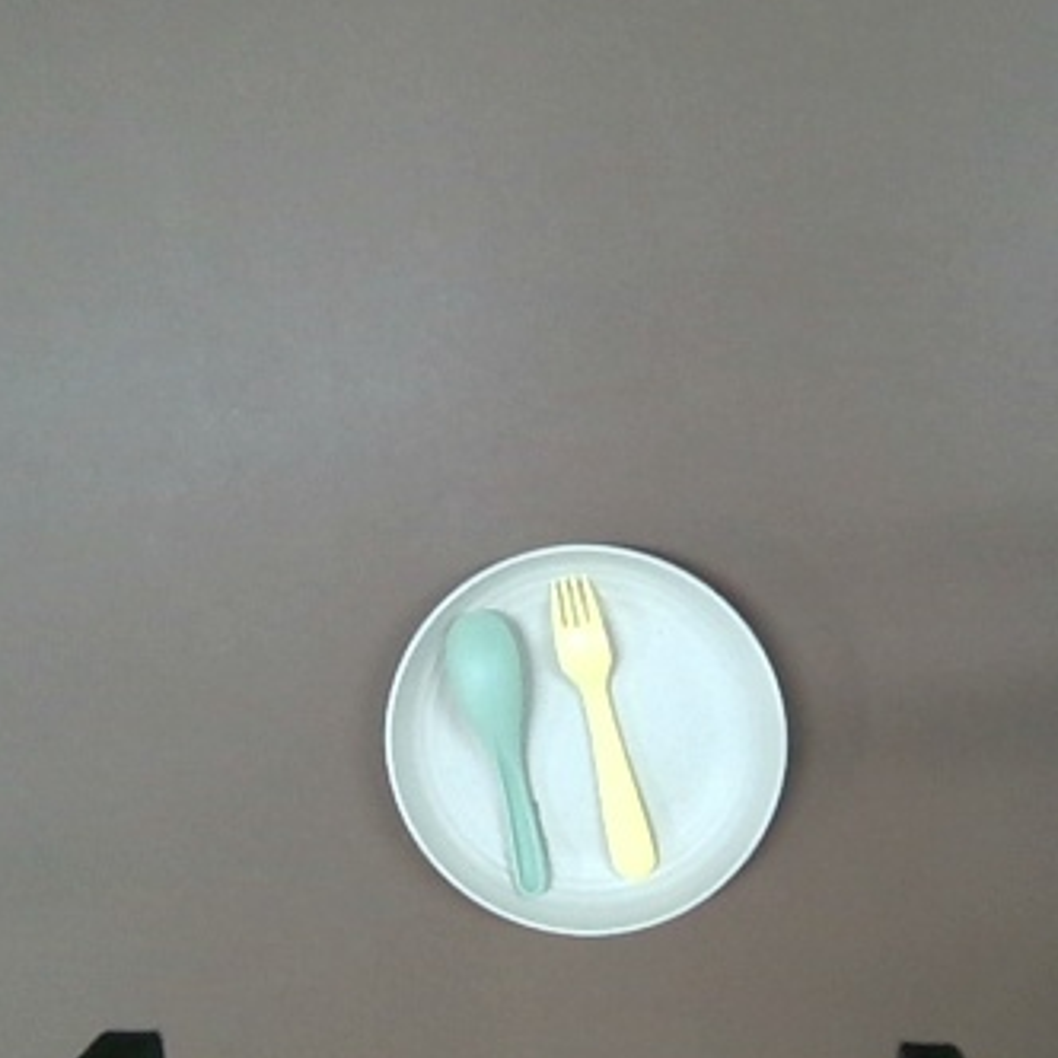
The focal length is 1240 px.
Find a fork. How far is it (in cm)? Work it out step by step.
Position in the image: (575, 603)
Edge pixels: (565, 577), (643, 876)
Size in pixels = sqrt((643 - 565)**2 + (876 - 577)**2) = 309 px
True size ~ 16.0 cm
Distance = focal length * true size / size in pixels = 1240 * 16.0 / 309 = 64.2 cm
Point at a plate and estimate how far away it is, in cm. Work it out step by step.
Position in the image: (696, 680)
Edge pixels: (387, 740), (785, 740)
Size in pixels = 785 - 387 = 398 px
True size ~ 20.1 cm
Distance = focal length * true size / size in pixels = 1240 * 20.1 / 398 = 62.6 cm
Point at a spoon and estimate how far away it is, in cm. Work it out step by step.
Position in the image: (482, 651)
Edge pixels: (470, 613), (541, 894)
Size in pixels = sqrt((541 - 470)**2 + (894 - 613)**2) = 290 px
True size ~ 15.1 cm
Distance = focal length * true size / size in pixels = 1240 * 15.1 / 290 = 64.6 cm
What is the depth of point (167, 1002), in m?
0.671
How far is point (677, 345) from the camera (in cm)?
60.0
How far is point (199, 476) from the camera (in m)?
0.621
